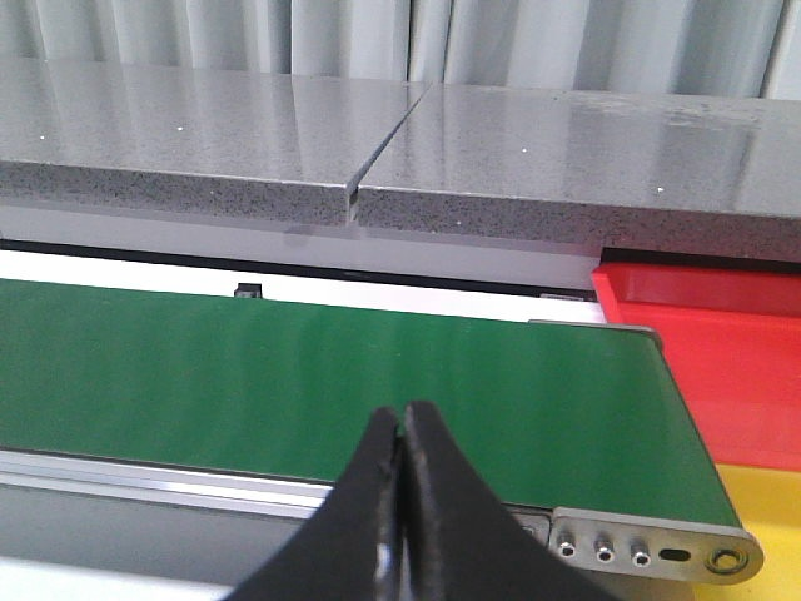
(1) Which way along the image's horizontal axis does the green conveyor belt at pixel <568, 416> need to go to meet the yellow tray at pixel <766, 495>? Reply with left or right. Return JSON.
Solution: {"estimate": "right"}
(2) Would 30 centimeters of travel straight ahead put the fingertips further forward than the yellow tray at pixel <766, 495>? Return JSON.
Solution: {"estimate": true}
